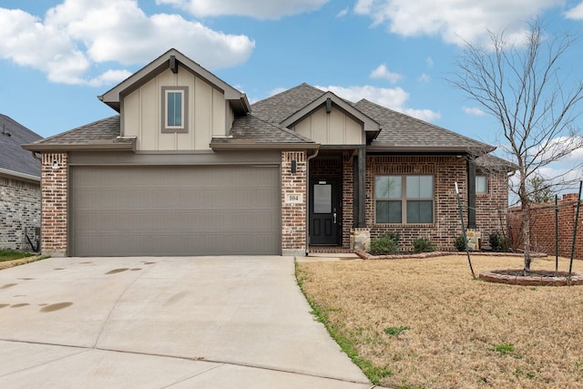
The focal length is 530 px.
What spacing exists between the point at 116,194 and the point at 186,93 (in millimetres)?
3215

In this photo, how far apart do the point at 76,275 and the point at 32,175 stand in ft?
34.2

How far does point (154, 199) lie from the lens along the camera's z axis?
1378 centimetres

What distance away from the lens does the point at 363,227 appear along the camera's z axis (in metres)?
15.0

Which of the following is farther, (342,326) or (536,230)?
(536,230)

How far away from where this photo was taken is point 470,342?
216 inches

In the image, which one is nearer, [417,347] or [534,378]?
[534,378]

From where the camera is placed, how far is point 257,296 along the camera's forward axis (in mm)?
8266

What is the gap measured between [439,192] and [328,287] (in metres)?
8.94

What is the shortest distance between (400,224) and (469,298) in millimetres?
8753

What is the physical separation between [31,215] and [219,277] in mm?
12865

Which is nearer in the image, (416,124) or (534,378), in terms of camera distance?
(534,378)

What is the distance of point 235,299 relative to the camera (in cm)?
809

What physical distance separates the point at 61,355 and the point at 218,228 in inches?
325

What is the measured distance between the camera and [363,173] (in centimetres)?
1492

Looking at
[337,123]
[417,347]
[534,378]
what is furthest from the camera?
[337,123]

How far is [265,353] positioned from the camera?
542 centimetres

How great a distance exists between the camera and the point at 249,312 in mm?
7285

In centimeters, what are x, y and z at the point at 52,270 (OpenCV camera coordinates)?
(-511, 162, 1131)

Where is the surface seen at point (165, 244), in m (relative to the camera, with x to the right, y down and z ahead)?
(-3.27, 1.30, 13.70)

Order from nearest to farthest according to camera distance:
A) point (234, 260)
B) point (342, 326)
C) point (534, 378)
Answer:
point (534, 378)
point (342, 326)
point (234, 260)

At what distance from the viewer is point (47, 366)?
16.7 feet

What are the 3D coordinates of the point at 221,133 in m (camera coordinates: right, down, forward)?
(-1.82, -1.59, 13.81)
